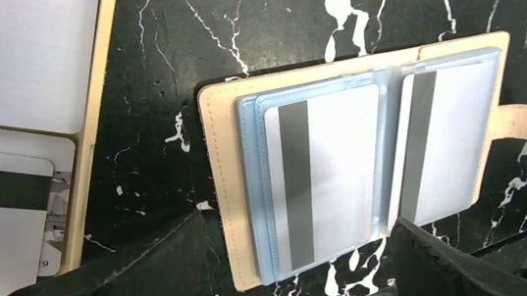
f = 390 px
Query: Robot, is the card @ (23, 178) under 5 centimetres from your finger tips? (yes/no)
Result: No.
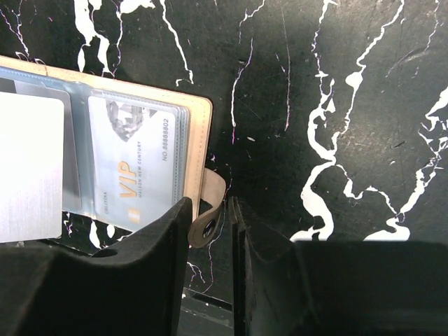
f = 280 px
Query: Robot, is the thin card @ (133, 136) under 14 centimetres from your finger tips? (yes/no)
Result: Yes.
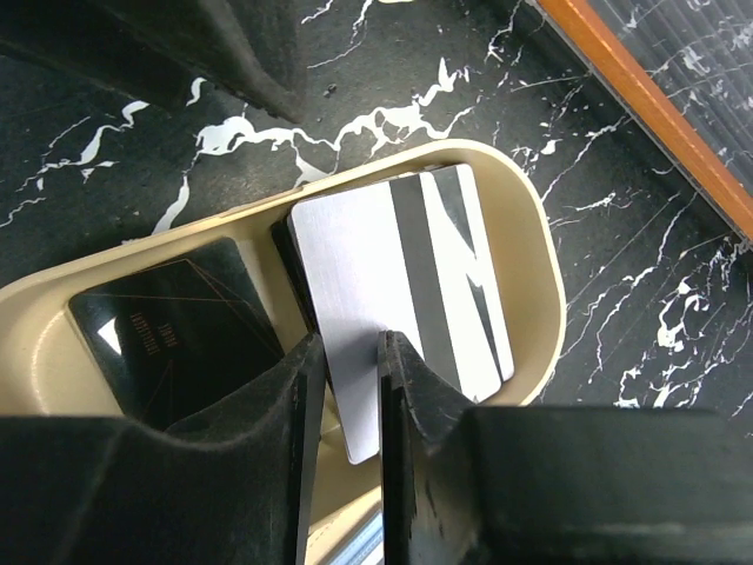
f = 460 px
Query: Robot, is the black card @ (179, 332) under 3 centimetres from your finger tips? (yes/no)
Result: No.
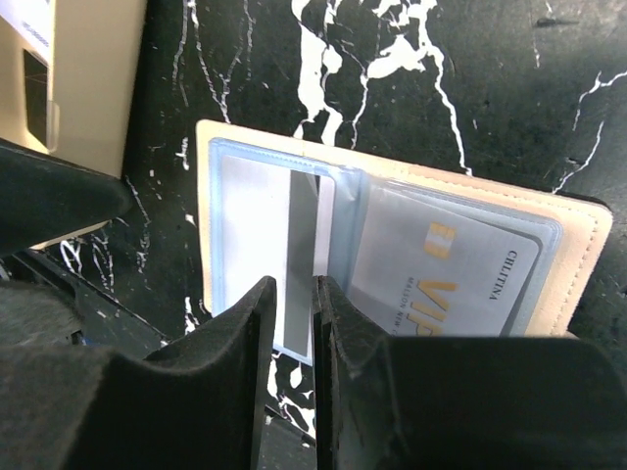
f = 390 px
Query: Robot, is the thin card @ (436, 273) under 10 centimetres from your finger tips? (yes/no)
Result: Yes.
